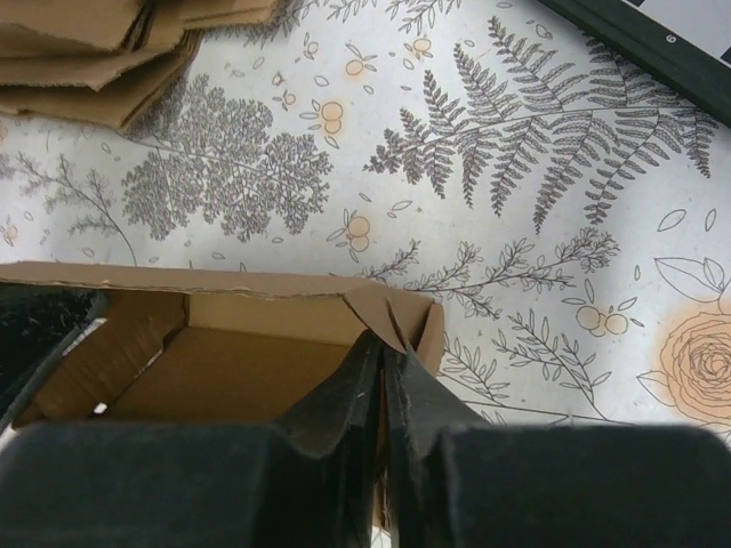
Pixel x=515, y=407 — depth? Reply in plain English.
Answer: Its depth is about 0.195 m.
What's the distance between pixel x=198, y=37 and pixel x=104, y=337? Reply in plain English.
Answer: roughly 0.170 m
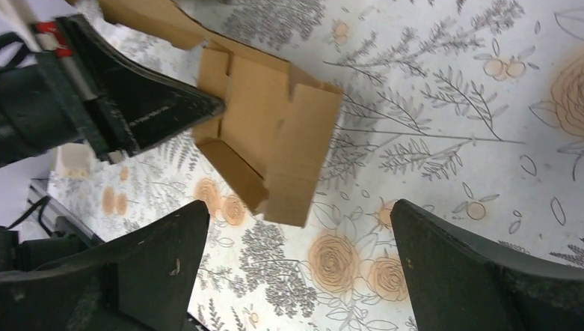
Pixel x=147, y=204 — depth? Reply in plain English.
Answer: Its depth is about 0.380 m.
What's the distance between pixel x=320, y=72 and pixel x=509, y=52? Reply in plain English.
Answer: roughly 0.120 m
